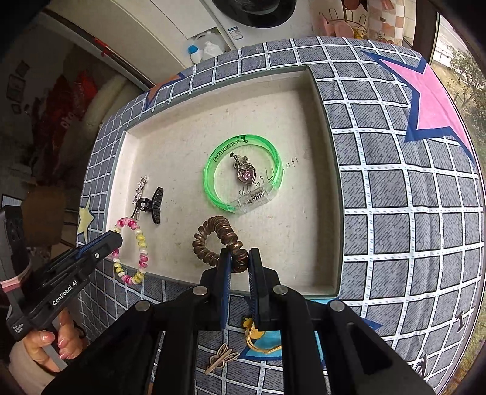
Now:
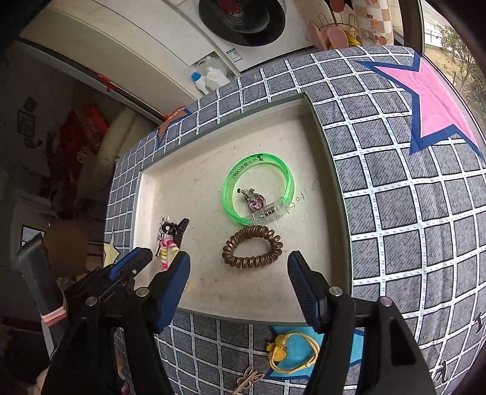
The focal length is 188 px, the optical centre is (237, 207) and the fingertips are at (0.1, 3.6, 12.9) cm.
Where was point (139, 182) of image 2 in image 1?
[122, 142]
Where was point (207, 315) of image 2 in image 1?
[180, 282]
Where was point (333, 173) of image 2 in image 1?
[328, 144]
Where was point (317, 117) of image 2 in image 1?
[318, 90]
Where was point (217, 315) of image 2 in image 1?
[191, 282]
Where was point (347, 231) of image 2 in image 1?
[341, 203]
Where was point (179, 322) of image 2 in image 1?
[151, 292]
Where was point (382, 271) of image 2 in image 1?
[370, 249]
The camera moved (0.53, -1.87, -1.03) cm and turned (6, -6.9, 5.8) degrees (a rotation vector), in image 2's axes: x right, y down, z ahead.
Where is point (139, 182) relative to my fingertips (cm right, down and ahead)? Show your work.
Match in image 1: (122, 142)
Lens distortion: too large to triangulate
Estimated depth ≈ 29.2 cm
Right of the camera ≈ -16.9 cm
Down from the camera ≈ -4.4 cm
Offset = (right, down, depth) − fingertips = (-16.9, -4.4, 29.2) − (0.1, 3.6, 12.9) = (-17.0, -8.0, 16.3) cm
Between the fingers? no
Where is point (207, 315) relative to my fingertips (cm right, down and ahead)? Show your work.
Match in image 1: (180, 282)
Lens distortion: too large to triangulate
Estimated depth ≈ 15.7 cm
Right of the camera ≈ -2.9 cm
Down from the camera ≈ 10.4 cm
Offset = (right, down, depth) − fingertips = (-2.9, 10.4, 15.7) − (0.1, 3.6, 12.9) = (-3.0, 6.8, 2.8) cm
Between the fingers? no
